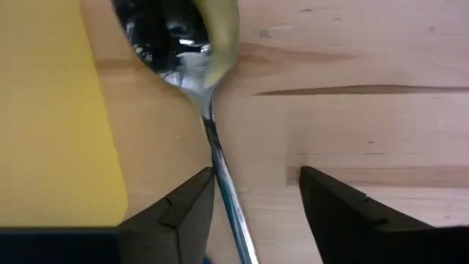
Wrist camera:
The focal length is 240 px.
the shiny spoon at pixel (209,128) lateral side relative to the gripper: Left
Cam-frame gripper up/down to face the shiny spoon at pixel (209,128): Up
